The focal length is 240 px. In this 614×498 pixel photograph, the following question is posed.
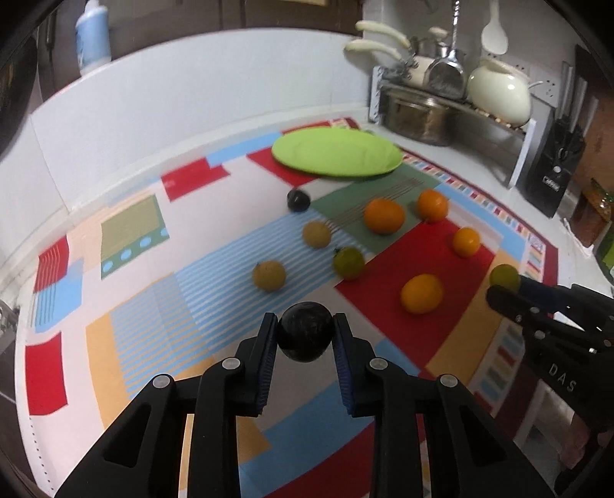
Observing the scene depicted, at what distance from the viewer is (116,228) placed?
10.56 inches

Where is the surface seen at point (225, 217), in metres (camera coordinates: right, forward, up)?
(-0.095, 0.269, 0.050)

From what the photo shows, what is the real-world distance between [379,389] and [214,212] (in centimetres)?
27.2

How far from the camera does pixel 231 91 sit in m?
0.329

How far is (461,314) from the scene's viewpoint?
174 mm

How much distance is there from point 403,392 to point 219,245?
0.221 m

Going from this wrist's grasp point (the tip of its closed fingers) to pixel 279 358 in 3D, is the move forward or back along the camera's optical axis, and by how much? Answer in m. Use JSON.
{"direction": "forward", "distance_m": 0.028}

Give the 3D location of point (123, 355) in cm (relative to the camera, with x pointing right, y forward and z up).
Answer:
(-16.0, 15.0, -8.5)

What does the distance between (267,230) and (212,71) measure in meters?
0.310

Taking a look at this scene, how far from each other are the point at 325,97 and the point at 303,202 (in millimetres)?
367

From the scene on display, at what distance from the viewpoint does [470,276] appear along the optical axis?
20.1 centimetres

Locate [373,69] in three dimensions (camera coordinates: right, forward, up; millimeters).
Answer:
(171, 425, 470)

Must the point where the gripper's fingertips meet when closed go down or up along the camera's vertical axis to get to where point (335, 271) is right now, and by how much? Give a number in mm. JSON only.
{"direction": "up", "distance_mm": 24}

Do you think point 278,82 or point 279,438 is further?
point 278,82

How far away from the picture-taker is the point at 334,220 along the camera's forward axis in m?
0.260

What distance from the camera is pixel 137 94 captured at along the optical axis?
22.8 centimetres

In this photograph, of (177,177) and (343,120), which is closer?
(177,177)

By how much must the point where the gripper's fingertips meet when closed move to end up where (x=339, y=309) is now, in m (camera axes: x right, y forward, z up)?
(0.028, 0.054, -0.005)

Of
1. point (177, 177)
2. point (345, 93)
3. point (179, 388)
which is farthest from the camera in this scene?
point (345, 93)

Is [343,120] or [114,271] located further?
[343,120]

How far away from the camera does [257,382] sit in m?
0.071

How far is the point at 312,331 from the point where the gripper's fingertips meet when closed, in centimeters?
2.8

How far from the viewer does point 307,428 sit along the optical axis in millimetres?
124

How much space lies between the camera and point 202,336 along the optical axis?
0.554ft

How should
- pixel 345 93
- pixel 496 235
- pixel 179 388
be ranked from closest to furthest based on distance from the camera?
1. pixel 179 388
2. pixel 496 235
3. pixel 345 93

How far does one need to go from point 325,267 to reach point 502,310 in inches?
6.12

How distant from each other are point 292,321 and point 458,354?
0.477 feet
